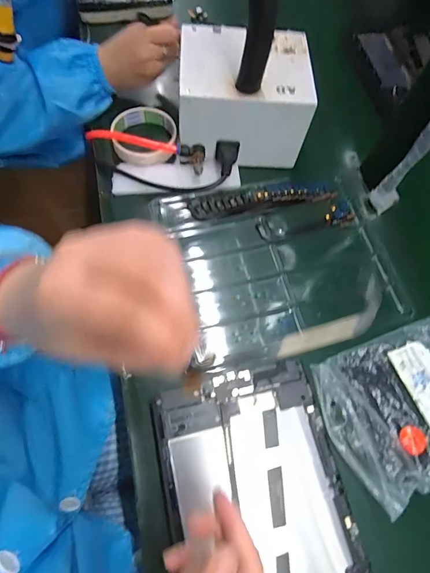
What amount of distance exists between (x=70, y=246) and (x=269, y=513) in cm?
27.7

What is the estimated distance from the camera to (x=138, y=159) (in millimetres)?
460

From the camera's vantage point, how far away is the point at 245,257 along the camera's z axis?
42.6 centimetres

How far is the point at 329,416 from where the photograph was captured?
0.359 m

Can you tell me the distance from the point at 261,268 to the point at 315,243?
7.9cm

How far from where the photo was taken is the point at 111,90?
49.1cm

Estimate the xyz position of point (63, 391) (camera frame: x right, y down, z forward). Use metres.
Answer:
(-0.195, 0.135, 0.461)

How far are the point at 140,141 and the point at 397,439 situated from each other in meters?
0.440

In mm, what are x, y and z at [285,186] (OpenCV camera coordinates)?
(93, -132, 470)

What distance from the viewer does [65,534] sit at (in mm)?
314

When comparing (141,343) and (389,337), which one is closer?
(141,343)

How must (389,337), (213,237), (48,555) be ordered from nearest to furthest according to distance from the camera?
(48,555)
(389,337)
(213,237)

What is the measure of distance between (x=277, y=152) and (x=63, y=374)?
400 millimetres

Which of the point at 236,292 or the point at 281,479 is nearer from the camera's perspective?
the point at 281,479

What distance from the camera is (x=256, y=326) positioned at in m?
0.396

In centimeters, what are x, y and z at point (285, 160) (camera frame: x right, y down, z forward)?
(9.2, -16.4, 46.6)

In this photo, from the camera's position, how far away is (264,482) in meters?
0.315

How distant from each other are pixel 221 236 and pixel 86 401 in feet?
0.904

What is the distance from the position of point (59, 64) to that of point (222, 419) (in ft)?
1.539

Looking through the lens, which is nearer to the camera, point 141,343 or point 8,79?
point 141,343

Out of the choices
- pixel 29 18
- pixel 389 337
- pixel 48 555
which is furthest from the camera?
pixel 29 18

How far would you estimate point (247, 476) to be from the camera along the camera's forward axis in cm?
31.3

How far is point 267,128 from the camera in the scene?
0.418 m
